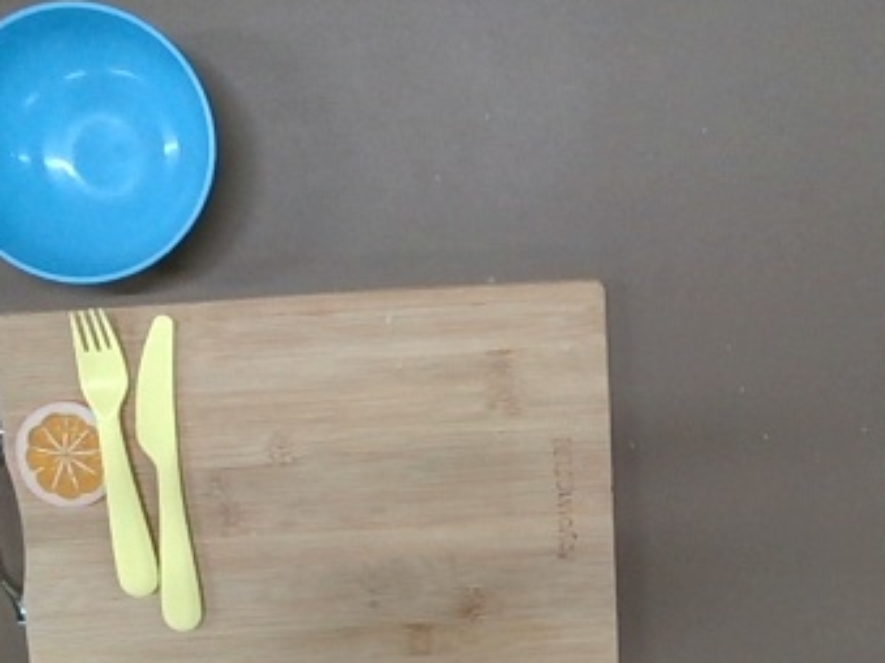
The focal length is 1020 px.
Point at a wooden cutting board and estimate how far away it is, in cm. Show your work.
Location: (400, 450)
Opposite edges: (21, 520), (610, 492)
Span in the image = sqrt((610 - 21)^2 + (520 - 492)^2) = 590 px
Real span ≈ 32.3 cm
Depth = focal length * real span / span in the image = 1020 * 32.3 / 590 = 55.8 cm
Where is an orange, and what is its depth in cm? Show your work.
Location: (58, 447)
Opposite edges: (60, 403), (60, 505)
Span in the image = 505 - 403 = 102 px
Real span ≈ 5.6 cm
Depth = focal length * real span / span in the image = 1020 * 5.6 / 102 = 56.0 cm
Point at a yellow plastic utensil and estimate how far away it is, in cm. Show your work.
Location: (105, 377)
Opposite edges: (93, 311), (140, 597)
Span in the image = sqrt((140 - 93)^2 + (597 - 311)^2) = 290 px
Real span ≈ 15.8 cm
Depth = focal length * real span / span in the image = 1020 * 15.8 / 290 = 55.6 cm
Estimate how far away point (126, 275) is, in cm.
54.5
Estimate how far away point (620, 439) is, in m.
0.561
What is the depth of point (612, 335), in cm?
55.4
